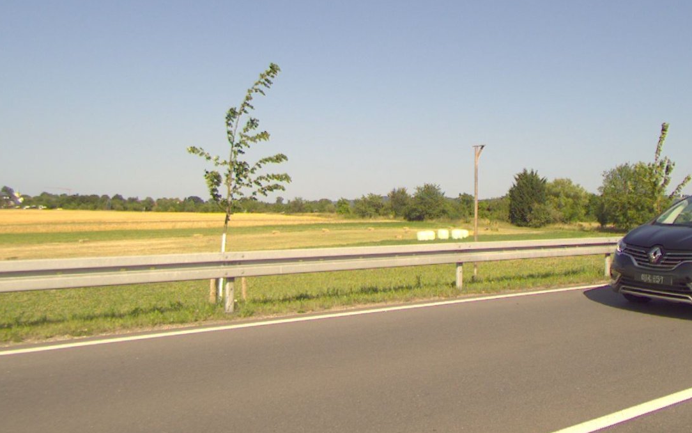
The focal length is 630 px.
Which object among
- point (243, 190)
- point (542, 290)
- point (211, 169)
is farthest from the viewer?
point (243, 190)

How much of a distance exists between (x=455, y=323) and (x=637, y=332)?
6.63 feet

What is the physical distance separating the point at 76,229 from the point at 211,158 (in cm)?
6692

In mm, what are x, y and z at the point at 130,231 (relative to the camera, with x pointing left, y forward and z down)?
(23989, 70005, 1595)

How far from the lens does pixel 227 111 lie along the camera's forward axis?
1108cm

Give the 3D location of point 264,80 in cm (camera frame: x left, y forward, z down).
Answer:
(153, 1164, -243)

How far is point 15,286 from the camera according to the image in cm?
645

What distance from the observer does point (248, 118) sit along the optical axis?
12.1 meters

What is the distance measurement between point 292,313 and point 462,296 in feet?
8.93

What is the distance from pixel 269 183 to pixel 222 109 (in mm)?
1522

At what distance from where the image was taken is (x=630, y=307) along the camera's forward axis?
8451mm

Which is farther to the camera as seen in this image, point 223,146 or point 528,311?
point 223,146

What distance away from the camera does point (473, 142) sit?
15775 millimetres

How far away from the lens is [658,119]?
20.5 meters

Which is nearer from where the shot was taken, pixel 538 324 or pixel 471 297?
pixel 538 324

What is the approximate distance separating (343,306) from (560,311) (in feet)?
9.19

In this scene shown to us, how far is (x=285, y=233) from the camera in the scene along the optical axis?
228 ft

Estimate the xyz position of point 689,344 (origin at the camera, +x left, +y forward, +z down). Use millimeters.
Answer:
(-3533, 6493, 1264)

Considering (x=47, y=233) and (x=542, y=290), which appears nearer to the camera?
(x=542, y=290)

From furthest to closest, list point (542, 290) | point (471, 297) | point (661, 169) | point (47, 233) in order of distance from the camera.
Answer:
1. point (47, 233)
2. point (661, 169)
3. point (542, 290)
4. point (471, 297)

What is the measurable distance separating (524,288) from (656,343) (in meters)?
3.51

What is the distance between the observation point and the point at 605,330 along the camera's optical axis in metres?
6.98

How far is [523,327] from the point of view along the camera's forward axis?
7149 mm
